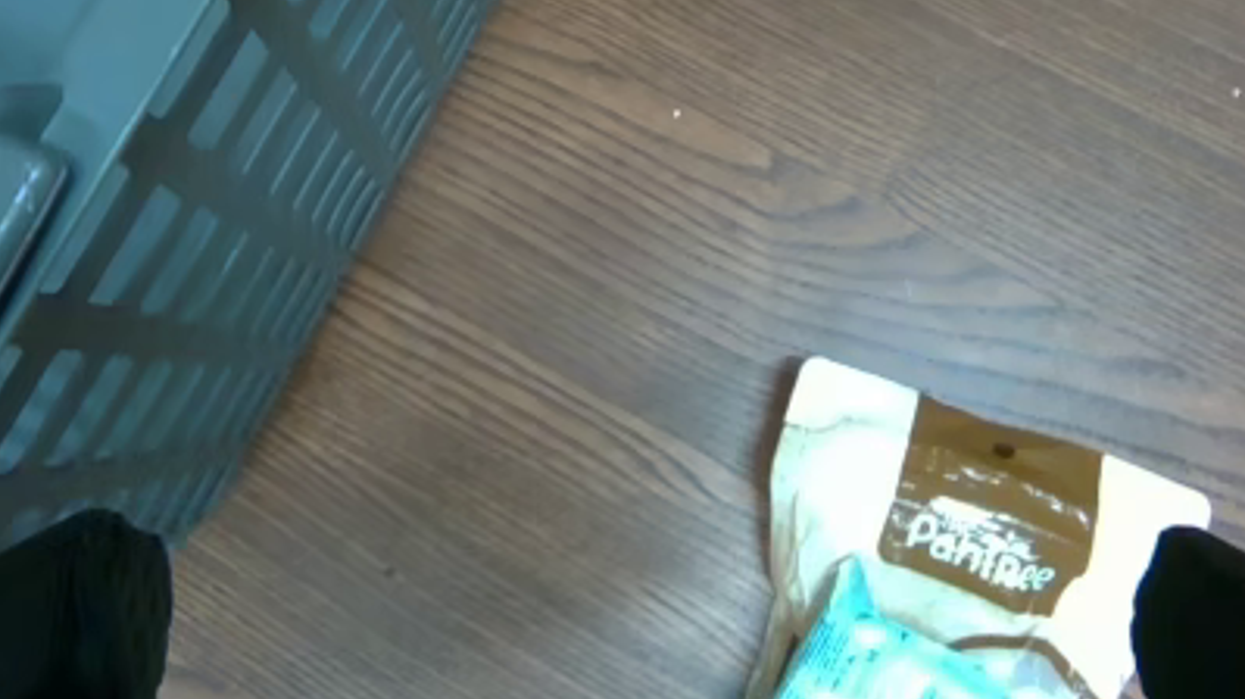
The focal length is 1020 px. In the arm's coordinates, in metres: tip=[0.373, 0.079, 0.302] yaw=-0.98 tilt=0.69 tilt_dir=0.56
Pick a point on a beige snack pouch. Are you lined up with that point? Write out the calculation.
Beige snack pouch: pixel (993, 522)
Going straight down, the gripper lands at: (610, 481)
Gap right in the picture ≈ 0.134 m
Gap up in the picture ≈ -0.012 m
Picture right, in the arm's axes = (cos(yaw), sin(yaw)) = (cos(-0.98), sin(-0.98)) = (0.557, -0.830)
Picture up, in the arm's axes = (-sin(yaw), cos(yaw)) = (0.830, 0.557)
Move = gap right × picture right + gap up × picture up = 0.134 × (0.557, -0.830) + (-0.012) × (0.830, 0.557) = (0.065, -0.118) m
New position = tip + move = (0.373, 0.079) + (0.065, -0.118) = (0.438, -0.039) m
Length of the move = √(0.065² + (-0.118)²) = 0.135 m
Lined up (within 0.02 m)? 0.135 ≥ 0.02, so no
